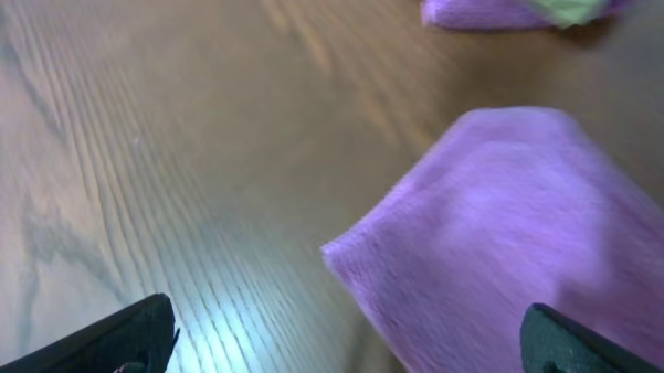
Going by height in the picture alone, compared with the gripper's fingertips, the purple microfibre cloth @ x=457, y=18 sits higher.
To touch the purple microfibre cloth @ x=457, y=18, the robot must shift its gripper 2.8 inches right, 3.2 inches up and 7.5 inches forward.
